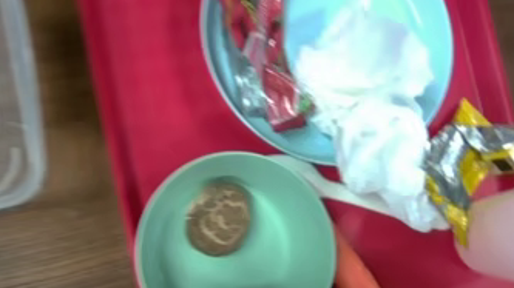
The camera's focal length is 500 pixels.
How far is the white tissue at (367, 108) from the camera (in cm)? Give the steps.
Actual size ≈ 12.6 cm
Endpoints: (357, 1), (375, 192)
Apparent size = sqrt((375 - 357)^2 + (192 - 1)^2) = 192 px
Depth = focal length * actual size / apparent size = 500 * 12.6 / 192 = 32.8 cm
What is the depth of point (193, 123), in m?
0.342
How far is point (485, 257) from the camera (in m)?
0.330
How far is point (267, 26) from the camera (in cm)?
33.5
